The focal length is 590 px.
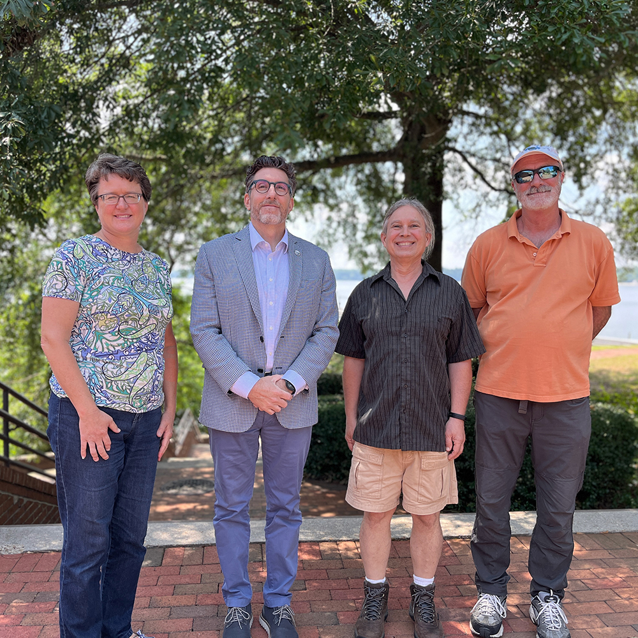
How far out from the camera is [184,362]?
16.9m

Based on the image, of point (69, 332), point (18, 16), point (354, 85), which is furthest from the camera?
point (354, 85)

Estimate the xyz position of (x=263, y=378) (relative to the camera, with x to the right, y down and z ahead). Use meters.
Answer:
(-0.25, 0.27, 2.67)

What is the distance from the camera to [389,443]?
2.75 meters

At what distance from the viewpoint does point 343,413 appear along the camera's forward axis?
6.67 metres

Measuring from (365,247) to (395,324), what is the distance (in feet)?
22.3

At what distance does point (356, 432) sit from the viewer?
2.90 metres

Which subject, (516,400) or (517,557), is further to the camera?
(517,557)

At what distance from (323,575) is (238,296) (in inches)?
68.2

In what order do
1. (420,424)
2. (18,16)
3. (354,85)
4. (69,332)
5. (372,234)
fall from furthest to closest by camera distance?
1. (372,234)
2. (354,85)
3. (18,16)
4. (420,424)
5. (69,332)

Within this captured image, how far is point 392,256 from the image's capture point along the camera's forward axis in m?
2.92

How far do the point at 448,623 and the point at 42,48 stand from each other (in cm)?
510

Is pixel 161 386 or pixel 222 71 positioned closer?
pixel 161 386

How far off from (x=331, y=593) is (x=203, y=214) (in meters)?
6.55

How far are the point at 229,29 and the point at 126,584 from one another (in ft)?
13.1

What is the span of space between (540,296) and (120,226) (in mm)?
1952

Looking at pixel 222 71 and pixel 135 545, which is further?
pixel 222 71

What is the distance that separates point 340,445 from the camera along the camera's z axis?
6.74 metres

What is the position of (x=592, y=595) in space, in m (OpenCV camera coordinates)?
(1.46, 1.48, 3.18)

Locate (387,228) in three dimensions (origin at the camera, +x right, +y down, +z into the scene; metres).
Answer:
(0.33, -0.44, 2.89)

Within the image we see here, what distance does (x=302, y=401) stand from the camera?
2803 mm

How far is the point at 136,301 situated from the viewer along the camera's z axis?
2414 mm

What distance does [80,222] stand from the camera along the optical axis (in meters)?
7.84
